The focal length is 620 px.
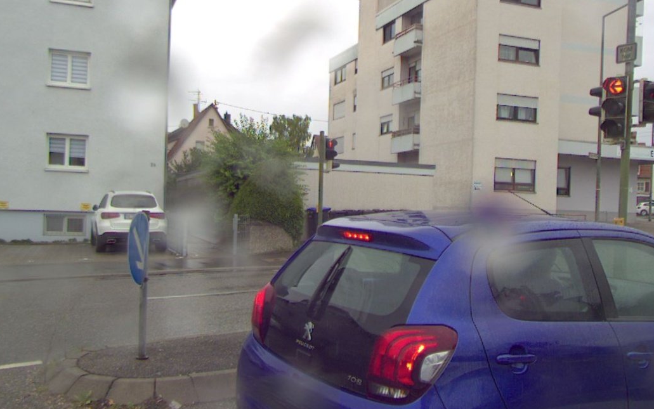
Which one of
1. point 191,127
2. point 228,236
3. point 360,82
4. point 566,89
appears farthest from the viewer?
point 191,127

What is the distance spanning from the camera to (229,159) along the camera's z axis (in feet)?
58.9

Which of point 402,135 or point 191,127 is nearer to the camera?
point 402,135

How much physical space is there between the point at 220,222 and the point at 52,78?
7547 mm

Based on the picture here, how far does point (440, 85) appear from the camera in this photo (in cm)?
3266

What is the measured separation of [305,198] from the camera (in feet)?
65.9

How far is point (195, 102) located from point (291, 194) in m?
54.2

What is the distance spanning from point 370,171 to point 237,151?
4754 millimetres

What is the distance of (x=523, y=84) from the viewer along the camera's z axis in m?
31.3

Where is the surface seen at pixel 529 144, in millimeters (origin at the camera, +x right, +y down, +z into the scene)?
(10045, -2876, 31542)

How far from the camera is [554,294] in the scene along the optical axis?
3163mm

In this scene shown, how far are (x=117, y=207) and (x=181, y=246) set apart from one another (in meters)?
2.06

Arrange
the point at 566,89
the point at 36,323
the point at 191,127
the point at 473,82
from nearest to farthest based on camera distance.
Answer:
the point at 36,323
the point at 473,82
the point at 566,89
the point at 191,127

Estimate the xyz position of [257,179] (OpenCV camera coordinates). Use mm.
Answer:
(-1916, -650, 17155)

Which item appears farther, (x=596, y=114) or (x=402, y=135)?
(x=402, y=135)

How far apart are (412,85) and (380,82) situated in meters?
4.98

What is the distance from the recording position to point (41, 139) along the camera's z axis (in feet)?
64.7

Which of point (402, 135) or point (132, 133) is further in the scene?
point (402, 135)

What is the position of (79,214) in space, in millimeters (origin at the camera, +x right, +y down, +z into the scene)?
(-8167, 317, 20289)

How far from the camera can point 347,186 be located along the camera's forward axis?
20.7 m

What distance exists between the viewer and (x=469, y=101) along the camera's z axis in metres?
30.3

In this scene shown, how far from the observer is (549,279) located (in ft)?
10.6

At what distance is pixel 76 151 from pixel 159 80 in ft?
11.7
